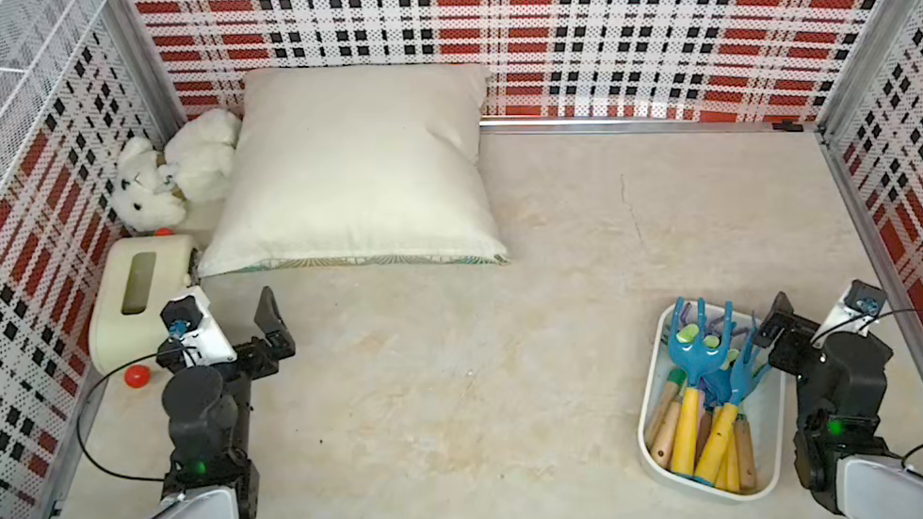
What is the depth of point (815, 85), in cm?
121.7
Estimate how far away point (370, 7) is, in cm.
110.3
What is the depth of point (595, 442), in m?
0.880
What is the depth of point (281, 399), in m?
0.918
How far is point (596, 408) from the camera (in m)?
0.909
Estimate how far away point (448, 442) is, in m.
0.880
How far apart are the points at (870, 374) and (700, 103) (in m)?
0.692
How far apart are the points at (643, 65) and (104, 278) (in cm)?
90.9
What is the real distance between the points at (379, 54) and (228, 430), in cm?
69.4
